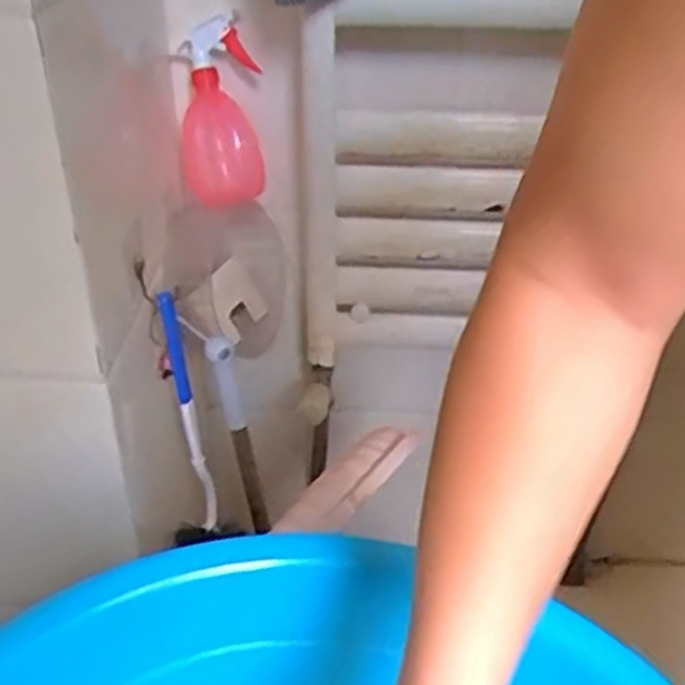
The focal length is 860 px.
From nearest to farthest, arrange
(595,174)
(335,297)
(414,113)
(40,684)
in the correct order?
(595,174)
(40,684)
(414,113)
(335,297)

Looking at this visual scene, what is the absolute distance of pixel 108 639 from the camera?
1.652 ft

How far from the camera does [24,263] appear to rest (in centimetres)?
103.4

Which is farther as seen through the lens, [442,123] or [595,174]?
[442,123]

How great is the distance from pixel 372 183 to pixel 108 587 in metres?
0.582

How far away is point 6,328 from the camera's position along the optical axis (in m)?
1.089

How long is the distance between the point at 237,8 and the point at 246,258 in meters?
0.290

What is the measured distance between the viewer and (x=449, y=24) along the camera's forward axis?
890 millimetres

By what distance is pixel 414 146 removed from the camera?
941mm

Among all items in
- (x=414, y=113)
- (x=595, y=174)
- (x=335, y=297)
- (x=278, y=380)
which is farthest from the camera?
(x=278, y=380)

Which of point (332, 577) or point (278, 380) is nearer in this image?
point (332, 577)

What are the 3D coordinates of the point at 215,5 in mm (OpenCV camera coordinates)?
(-140, -373, 960)

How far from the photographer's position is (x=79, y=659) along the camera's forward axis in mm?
498

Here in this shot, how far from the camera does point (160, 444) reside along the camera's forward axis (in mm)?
955

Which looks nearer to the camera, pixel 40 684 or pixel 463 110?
pixel 40 684

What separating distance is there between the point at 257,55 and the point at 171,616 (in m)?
0.631

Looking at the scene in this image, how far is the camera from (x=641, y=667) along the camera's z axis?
0.464 m

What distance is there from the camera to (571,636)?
1.583ft

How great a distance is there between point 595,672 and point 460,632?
151 millimetres

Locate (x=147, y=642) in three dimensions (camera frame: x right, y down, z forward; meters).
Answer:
(-0.116, 0.179, 0.515)

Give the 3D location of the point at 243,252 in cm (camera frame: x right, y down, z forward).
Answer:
(-12.0, -10.9, 105.4)

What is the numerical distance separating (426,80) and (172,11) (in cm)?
28.1

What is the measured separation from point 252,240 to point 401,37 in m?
0.302
